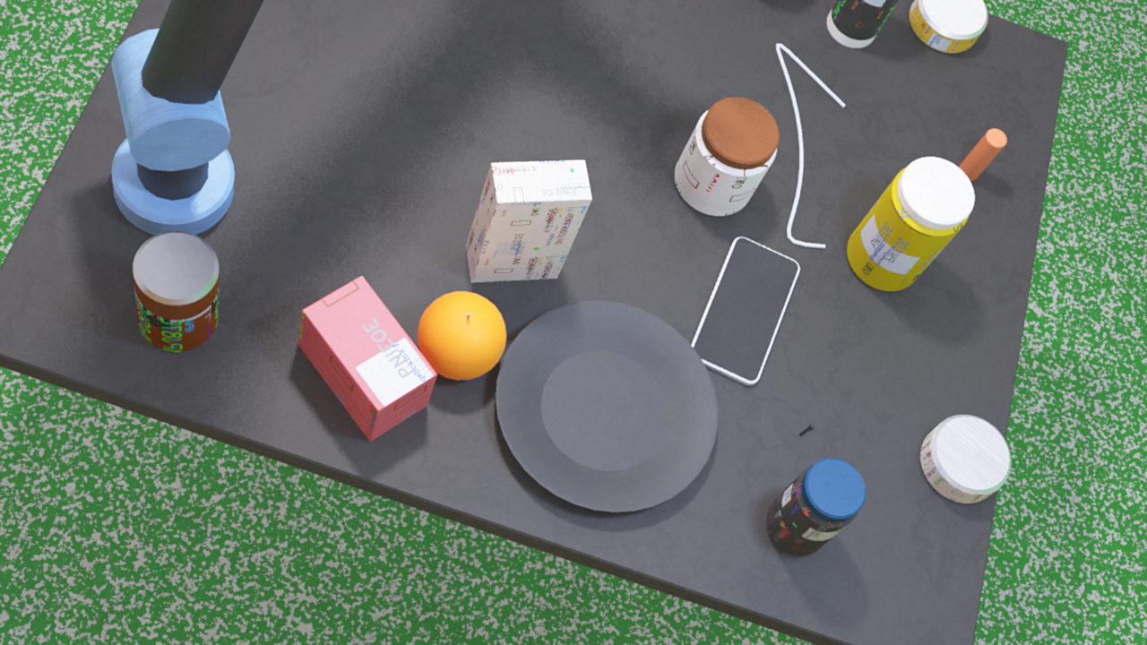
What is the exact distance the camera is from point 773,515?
4.942 feet

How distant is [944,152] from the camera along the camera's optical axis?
176.8 cm

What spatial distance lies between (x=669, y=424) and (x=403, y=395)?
10.94 inches

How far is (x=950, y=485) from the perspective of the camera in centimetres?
155.8

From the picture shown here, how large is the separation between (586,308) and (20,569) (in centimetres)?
100.7

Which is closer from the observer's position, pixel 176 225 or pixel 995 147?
pixel 176 225

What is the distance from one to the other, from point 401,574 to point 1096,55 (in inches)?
64.07

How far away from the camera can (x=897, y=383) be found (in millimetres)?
1628

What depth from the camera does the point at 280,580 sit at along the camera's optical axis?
220.0cm

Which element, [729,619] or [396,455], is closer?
[396,455]

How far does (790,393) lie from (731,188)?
0.217 metres

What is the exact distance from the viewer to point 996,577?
2428 mm

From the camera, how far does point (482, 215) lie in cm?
150.1

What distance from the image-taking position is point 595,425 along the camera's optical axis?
1.534 meters

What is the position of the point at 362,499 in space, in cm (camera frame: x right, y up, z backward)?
(-30.3, -25.4, -227.3)

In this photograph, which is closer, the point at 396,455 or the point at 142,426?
the point at 396,455

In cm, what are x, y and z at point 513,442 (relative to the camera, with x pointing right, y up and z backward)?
(-5.7, -11.3, -149.1)
